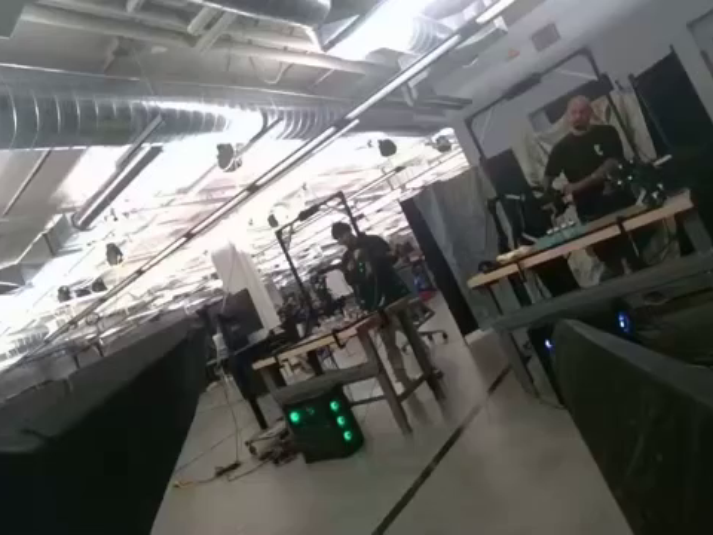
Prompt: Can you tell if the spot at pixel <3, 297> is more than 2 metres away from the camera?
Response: yes

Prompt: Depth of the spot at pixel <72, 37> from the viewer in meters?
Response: 2.61

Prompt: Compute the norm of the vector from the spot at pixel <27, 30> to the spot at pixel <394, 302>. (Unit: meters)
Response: 2.73

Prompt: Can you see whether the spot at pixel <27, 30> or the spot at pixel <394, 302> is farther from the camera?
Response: spot at pixel <394, 302>

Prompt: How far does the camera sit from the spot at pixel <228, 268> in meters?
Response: 4.61

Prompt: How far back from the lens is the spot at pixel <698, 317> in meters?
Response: 2.82

